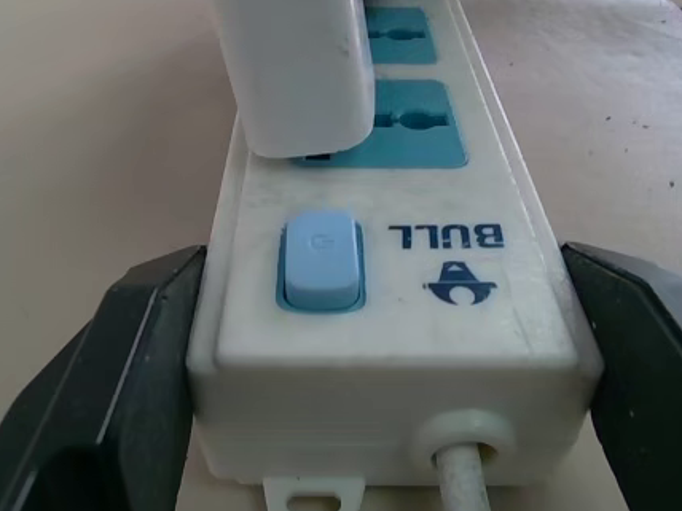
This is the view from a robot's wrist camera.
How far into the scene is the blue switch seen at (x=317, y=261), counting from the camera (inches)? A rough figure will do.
Approximately 4 in.

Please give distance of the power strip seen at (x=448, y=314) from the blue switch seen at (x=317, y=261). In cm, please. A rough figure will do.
Approximately 2 cm.

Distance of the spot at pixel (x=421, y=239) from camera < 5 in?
Yes.

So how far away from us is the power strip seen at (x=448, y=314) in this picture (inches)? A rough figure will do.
Approximately 4 in.

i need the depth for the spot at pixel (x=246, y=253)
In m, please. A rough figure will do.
Approximately 0.10 m.

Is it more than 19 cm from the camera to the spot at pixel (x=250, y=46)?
No.

